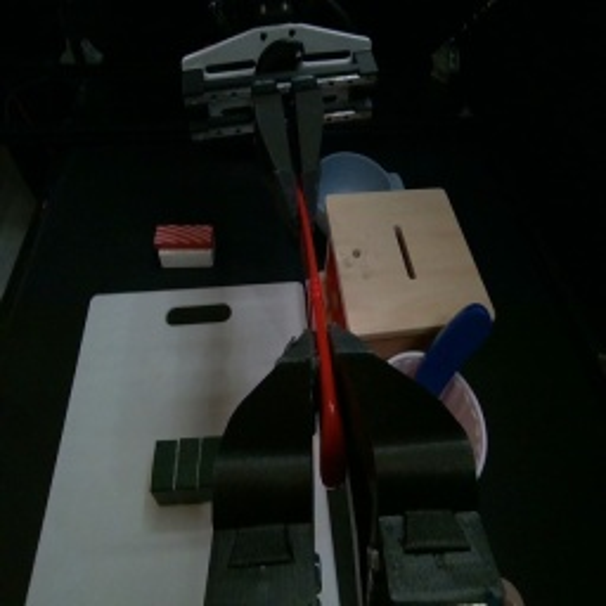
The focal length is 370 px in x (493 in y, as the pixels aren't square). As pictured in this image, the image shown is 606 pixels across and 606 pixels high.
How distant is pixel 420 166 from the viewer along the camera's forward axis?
62.8 centimetres

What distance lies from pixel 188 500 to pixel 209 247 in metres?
0.232

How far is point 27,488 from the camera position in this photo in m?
0.355

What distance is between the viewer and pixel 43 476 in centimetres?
36.1

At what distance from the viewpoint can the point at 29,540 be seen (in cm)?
33.5

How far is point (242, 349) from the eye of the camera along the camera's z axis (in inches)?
17.40

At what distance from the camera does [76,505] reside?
350 millimetres

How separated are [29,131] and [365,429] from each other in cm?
71.7

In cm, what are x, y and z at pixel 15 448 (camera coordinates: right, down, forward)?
(-29.4, 11.0, 37.1)

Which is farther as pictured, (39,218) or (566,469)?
(39,218)

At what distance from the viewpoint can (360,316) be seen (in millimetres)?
343

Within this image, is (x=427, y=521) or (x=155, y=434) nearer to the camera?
(x=427, y=521)

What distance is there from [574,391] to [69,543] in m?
0.560

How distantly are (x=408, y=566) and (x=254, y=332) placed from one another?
0.396 metres

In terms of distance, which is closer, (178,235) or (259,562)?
(259,562)

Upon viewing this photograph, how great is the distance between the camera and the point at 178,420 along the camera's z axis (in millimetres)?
396

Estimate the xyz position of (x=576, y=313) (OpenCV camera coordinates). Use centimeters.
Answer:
(36.4, 1.0, 49.3)
